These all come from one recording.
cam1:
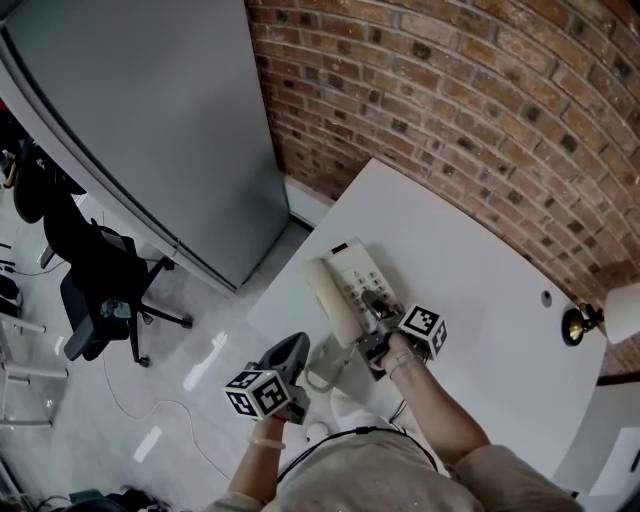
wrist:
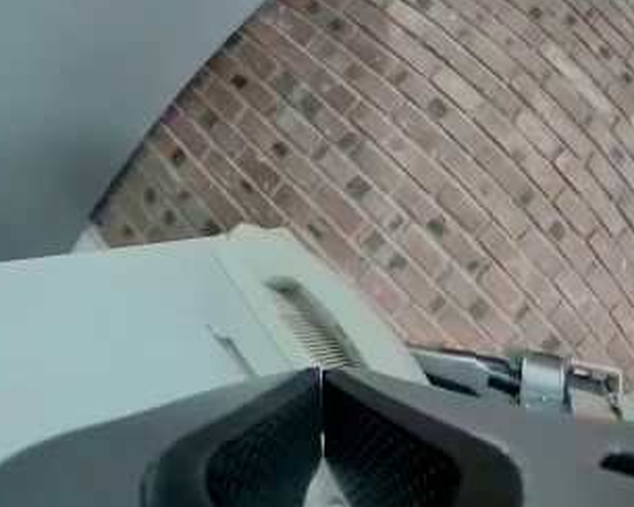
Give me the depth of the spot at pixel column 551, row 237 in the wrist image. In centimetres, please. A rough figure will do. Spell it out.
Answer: Fifty-seven centimetres.
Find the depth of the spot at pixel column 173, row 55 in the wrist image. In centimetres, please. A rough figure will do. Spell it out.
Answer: Forty-eight centimetres.
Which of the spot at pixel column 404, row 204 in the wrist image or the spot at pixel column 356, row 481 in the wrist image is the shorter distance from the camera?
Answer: The spot at pixel column 356, row 481 in the wrist image.
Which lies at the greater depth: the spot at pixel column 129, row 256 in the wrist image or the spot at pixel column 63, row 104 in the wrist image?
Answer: The spot at pixel column 63, row 104 in the wrist image.
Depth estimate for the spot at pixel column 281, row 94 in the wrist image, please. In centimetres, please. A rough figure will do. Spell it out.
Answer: Sixty-two centimetres.
